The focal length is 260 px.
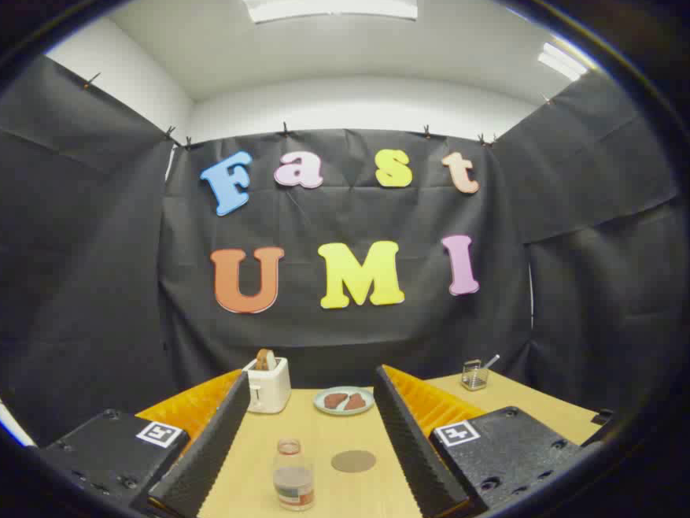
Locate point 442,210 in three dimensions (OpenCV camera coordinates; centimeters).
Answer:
(46.0, -26.1, 113.2)

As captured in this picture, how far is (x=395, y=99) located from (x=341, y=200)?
3.831ft

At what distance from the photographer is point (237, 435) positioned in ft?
1.500

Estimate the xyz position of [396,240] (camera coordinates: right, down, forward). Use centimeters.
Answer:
(22.1, -9.1, 107.6)

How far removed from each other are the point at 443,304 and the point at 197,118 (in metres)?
2.102

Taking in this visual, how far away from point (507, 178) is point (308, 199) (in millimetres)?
1133

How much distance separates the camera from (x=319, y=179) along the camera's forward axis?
1.111 m

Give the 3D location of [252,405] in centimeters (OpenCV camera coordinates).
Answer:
(-25.1, 47.8, 58.4)

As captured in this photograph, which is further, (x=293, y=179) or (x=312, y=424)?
(x=293, y=179)

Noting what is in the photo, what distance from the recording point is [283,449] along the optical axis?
236 millimetres

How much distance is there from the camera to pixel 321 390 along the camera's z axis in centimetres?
79.5

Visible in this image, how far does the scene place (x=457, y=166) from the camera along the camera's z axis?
47.99 inches

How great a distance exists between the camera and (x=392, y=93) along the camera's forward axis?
151.5cm

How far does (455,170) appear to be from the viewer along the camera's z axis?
3.968 ft

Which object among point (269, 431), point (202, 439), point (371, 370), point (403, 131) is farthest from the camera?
point (403, 131)

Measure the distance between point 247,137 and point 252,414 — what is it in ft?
4.641

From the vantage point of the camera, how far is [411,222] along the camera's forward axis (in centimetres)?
111.0

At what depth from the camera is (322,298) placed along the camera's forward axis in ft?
3.162

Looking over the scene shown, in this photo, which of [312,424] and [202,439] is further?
[312,424]

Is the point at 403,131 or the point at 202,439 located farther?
the point at 403,131

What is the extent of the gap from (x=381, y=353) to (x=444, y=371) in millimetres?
318

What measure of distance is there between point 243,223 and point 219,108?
133.0 cm

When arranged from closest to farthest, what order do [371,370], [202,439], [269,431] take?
1. [202,439]
2. [269,431]
3. [371,370]
